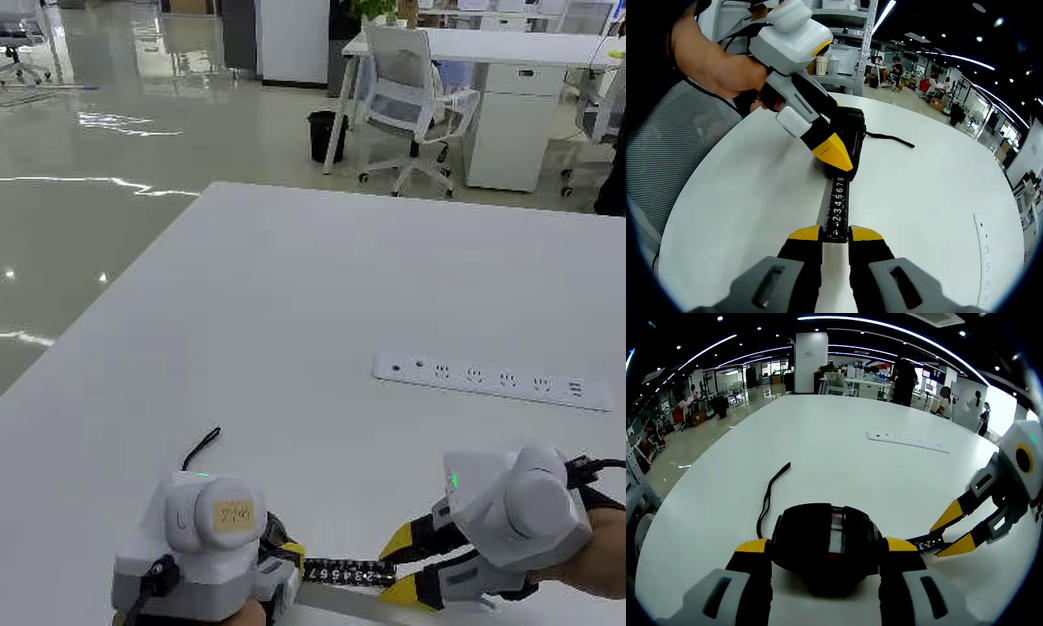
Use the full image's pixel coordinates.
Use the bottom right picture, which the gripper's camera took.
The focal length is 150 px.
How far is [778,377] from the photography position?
14.951 ft

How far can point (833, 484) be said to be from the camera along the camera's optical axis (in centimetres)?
22.7

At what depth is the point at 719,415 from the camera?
2811 mm

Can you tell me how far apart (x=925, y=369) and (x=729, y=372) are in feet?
21.374

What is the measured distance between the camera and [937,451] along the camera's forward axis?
361 millimetres

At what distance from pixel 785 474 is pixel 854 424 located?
11.07 inches

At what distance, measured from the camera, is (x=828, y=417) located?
470mm

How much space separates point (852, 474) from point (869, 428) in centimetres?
22.8

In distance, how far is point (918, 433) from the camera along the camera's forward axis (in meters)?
0.449

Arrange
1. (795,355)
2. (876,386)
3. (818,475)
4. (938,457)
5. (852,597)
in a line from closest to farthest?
(852,597) < (818,475) < (938,457) < (876,386) < (795,355)

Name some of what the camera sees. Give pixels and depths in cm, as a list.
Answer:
- black tape measure (828, 540): 7.8 cm

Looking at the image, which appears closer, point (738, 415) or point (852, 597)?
point (852, 597)

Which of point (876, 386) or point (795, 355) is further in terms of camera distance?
point (795, 355)

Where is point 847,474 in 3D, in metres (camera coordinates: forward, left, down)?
(0.249, -0.022, 0.008)

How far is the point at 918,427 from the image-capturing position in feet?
1.670

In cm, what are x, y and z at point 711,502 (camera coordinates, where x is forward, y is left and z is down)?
(16.9, 20.1, 5.3)

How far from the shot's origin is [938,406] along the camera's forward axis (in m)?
2.668

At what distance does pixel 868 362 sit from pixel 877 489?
6330mm
